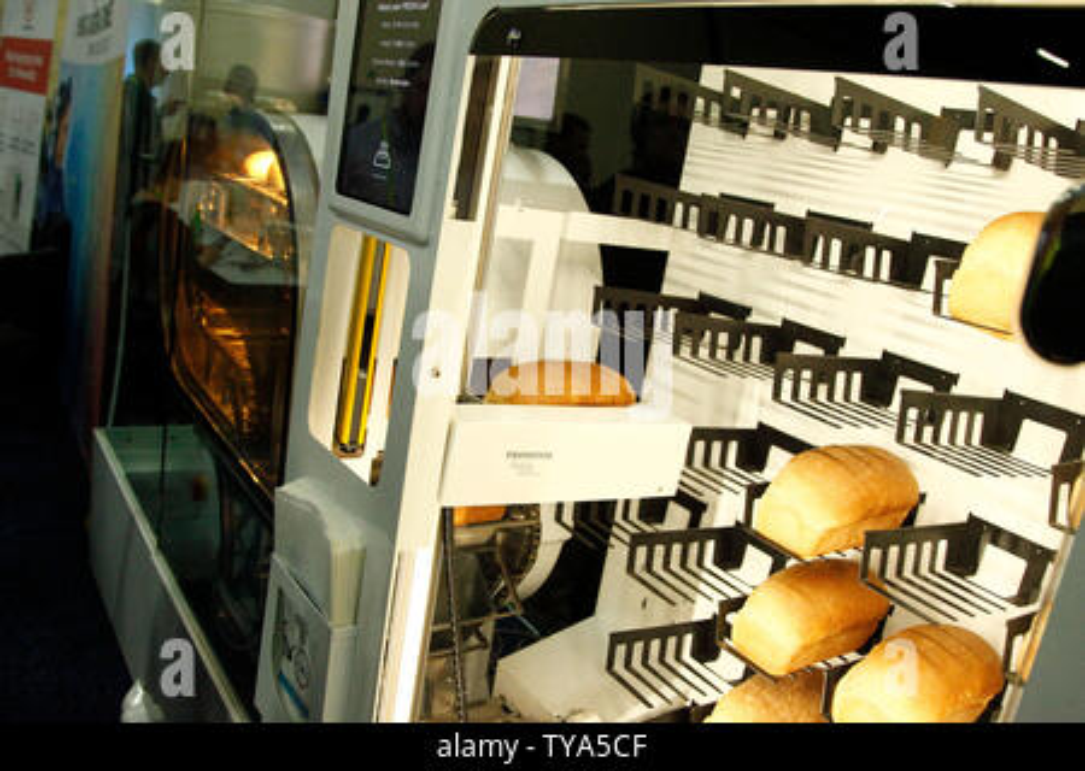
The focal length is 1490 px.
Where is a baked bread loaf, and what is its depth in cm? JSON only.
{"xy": [835, 499], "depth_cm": 170.2}
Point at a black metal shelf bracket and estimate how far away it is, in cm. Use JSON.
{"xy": [951, 569], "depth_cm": 165.3}
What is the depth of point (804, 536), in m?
1.716
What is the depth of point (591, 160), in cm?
181.5
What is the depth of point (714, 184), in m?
1.849
